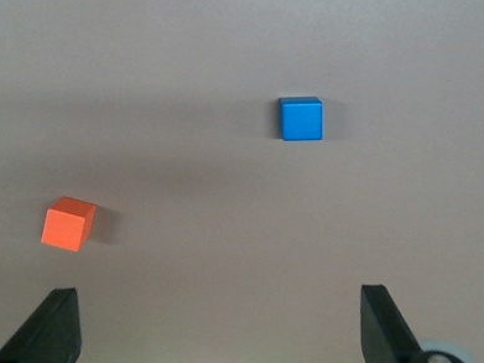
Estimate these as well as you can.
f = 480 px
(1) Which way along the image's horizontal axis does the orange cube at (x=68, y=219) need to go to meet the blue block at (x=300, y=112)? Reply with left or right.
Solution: Right.
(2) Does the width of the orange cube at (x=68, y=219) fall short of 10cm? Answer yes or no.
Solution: Yes.
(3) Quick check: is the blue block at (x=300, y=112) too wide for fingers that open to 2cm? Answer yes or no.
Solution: Yes.
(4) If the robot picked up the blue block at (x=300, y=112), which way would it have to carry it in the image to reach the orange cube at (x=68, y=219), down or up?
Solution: Down.
